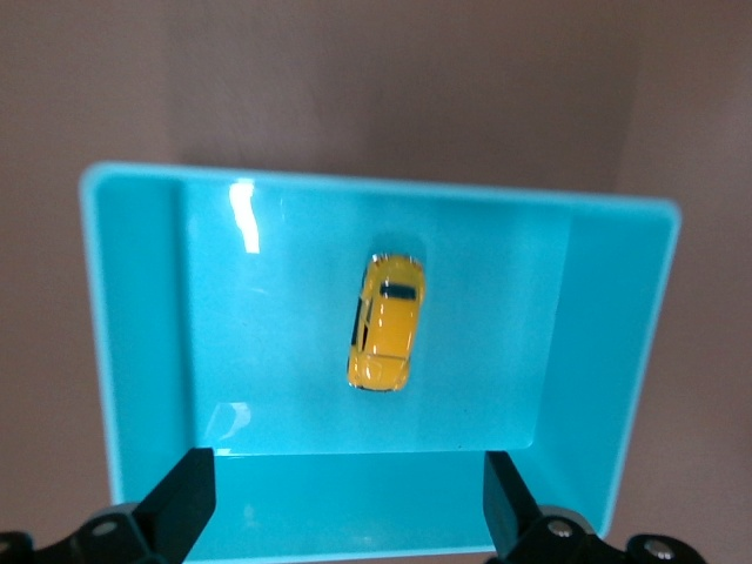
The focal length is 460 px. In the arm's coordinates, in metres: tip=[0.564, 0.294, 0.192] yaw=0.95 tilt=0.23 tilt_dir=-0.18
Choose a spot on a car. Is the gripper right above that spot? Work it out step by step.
Car: pixel (385, 321)
Going straight down, the gripper lands at: (341, 315)
Error right in the image ≈ 0.027 m
Error up in the image ≈ 0.006 m
Image right, in the arm's axes = (cos(yaw), sin(yaw)) = (cos(0.95), sin(0.95)) = (0.582, 0.813)
Image up, in the arm's axes = (-sin(yaw), cos(yaw)) = (-0.813, 0.582)
Move = error right × image right + error up × image up = 0.027 × (0.582, 0.813) + 0.006 × (-0.813, 0.582) = (0.011, 0.025) m
Goal = tip + move = (0.564, 0.294) + (0.011, 0.025) = (0.575, 0.319) m
Distance to move = √(0.011² + 0.025²) = 0.027 m
Lined up (within 0.02 m)? 0.027 ≥ 0.02, so no
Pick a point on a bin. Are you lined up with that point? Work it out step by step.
Bin: pixel (136, 353)
Going straight down, the gripper lands at: (341, 315)
Error right in the image ≈ -0.112 m
Error up in the image ≈ 0.005 m, after correcting for the viewing angle (in raw pixels, the point is below the landing spot)
Image right, in the arm's axes = (cos(yaw), sin(yaw)) = (cos(0.95), sin(0.95)) = (0.582, 0.813)
Image up, in the arm's axes = (-sin(yaw), cos(yaw)) = (-0.813, 0.582)
Move = error right × image right + error up × image up = -0.112 × (0.582, 0.813) + 0.005 × (-0.813, 0.582) = (-0.069, -0.088) m
Goal = tip + move = (0.564, 0.294) + (-0.069, -0.088) = (0.495, 0.206) m
Distance to move = √((-0.069)² + (-0.088)²) = 0.112 m
Lined up (within 0.02 m)? 0.112 ≥ 0.02, so no
